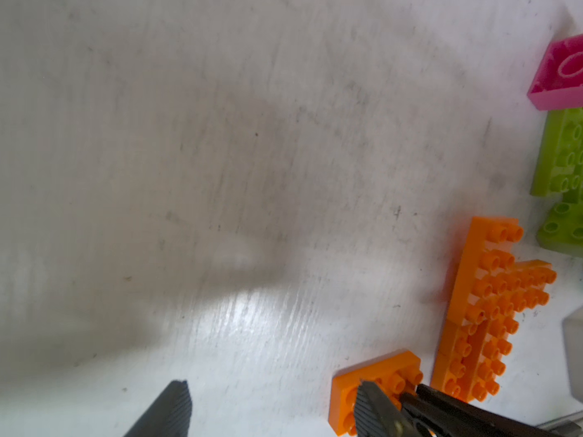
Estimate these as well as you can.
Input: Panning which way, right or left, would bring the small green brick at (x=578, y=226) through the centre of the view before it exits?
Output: right
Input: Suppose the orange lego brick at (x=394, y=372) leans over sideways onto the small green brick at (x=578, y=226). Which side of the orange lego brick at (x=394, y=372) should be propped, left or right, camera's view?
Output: right
